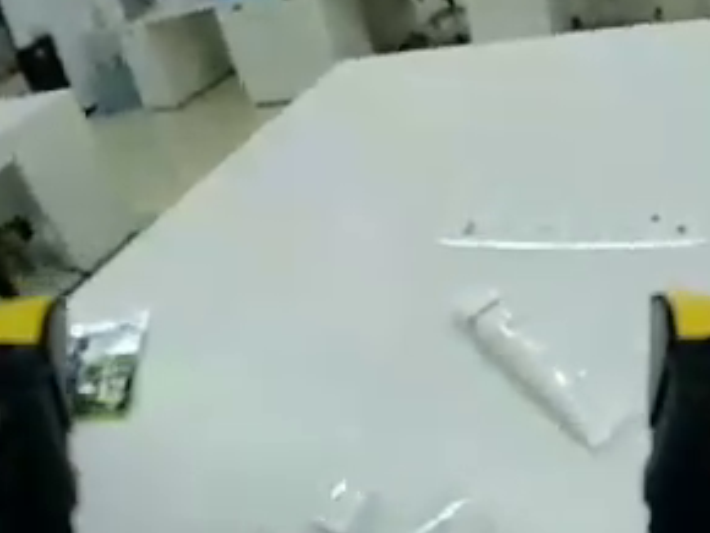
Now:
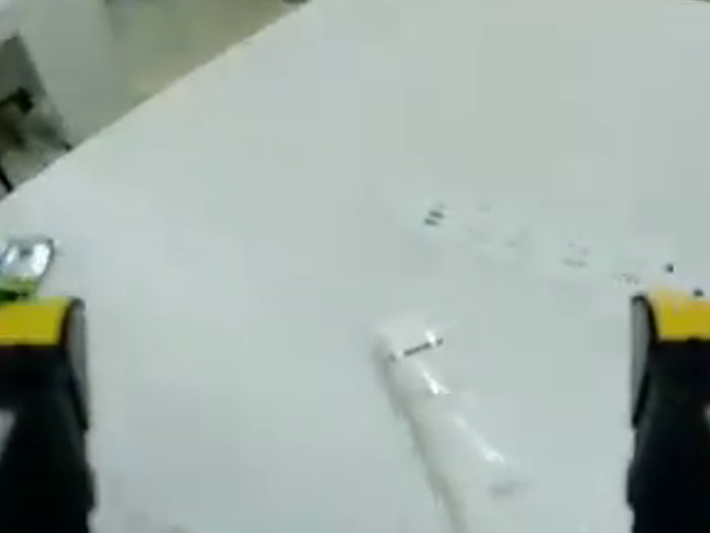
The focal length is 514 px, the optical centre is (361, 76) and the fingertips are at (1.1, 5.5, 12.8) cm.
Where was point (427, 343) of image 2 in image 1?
[494, 300]
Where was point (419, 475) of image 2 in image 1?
[517, 393]
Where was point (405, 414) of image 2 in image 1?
[491, 355]
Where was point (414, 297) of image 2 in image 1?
[471, 279]
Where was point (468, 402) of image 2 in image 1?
[535, 332]
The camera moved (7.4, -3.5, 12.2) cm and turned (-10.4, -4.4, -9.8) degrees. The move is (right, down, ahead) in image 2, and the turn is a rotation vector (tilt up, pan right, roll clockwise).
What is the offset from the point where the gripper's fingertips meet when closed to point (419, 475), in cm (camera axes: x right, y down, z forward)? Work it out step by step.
Match in image 1: (517, 393)
Lens distortion: too large to triangulate
Estimated depth ≈ 22.7 cm
Right of the camera ≈ 3.3 cm
Down from the camera ≈ 22.9 cm
From the fingertips = (right, down, depth) − fingertips = (3.3, 22.9, 22.7) − (1.1, 5.5, 12.8) = (2.2, 17.4, 9.9) cm
Between the fingers? no
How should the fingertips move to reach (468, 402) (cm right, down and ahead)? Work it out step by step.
Match in image 1: (535, 332)
Lens distortion: large, but it mostly cancels out here
Corrected for the turn = (535, 332) rotated by (10.4, 4.4, 9.8) degrees = (529, 256)
Disparity in y = 256 − 402 = -146 px
Pixels from centre = 256 − 76 = 180 px
Depth = (focal length × move down − pixels from centre × move ahead) / disparity = (514 × (-3.5) − 180 × 12.2) / (-146) = (-1799 − 2196) / (-146) = -3995 / (-146) = 27.4 cm
Right of the camera ≈ 6.8 cm
Down from the camera ≈ 20.8 cm
From the fingertips = (right, down, depth) − fingertips = (6.8, 20.8, 27.4) − (1.1, 5.5, 12.8) = (5.7, 15.3, 14.6) cm
Between the fingers? no
